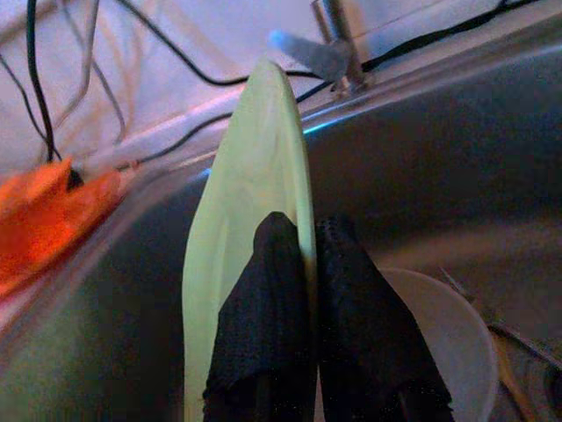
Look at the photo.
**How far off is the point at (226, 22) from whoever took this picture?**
About 37.3 centimetres

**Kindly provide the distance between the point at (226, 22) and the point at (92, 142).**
About 25.9 centimetres

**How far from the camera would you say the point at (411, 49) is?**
About 36.0 centimetres

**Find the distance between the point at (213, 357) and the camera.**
About 6.2 centimetres

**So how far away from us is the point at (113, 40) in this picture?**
About 39.8 centimetres

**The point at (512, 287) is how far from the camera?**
About 31.5 centimetres

